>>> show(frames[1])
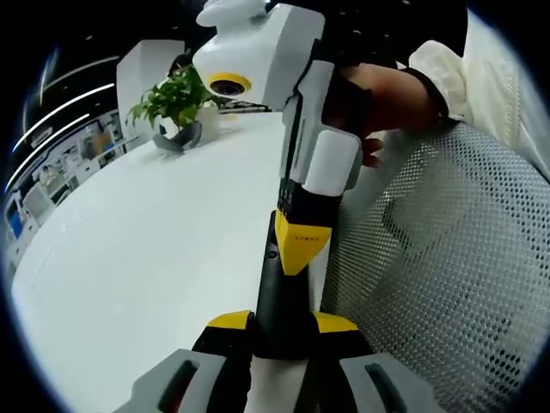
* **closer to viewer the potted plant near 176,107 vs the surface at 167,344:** the surface at 167,344
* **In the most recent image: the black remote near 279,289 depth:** 12cm
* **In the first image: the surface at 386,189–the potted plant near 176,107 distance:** 64cm
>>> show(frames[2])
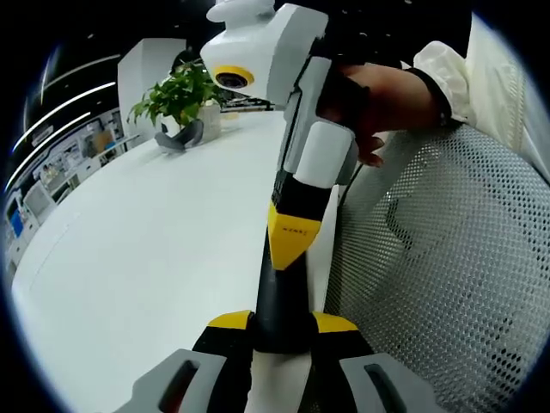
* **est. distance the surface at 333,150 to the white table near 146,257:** 21cm
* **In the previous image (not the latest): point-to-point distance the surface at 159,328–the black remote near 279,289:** 11cm
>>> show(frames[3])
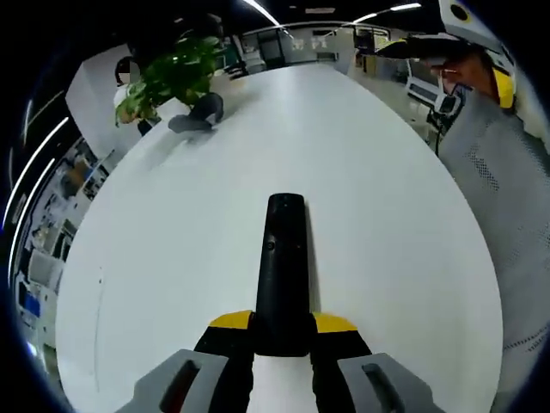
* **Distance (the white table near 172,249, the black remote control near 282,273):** 16cm
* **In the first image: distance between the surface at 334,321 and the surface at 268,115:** 124cm
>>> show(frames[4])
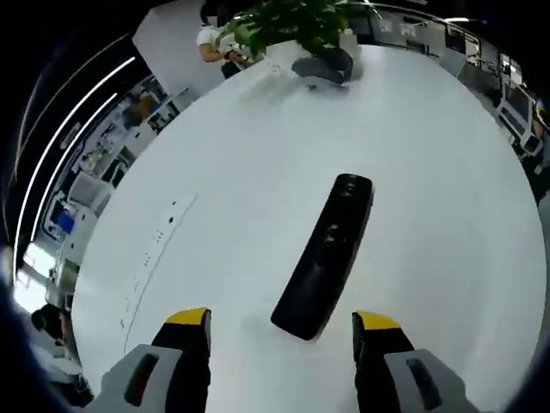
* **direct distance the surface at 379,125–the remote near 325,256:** 22cm
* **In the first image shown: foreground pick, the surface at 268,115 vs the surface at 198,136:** the surface at 198,136
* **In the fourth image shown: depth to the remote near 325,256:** 14cm
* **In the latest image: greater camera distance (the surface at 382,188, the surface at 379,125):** the surface at 379,125
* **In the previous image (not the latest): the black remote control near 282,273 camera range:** 12cm
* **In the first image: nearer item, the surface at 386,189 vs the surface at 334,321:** the surface at 334,321
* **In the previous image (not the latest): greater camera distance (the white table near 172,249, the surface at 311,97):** the surface at 311,97
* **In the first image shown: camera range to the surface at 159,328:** 10cm
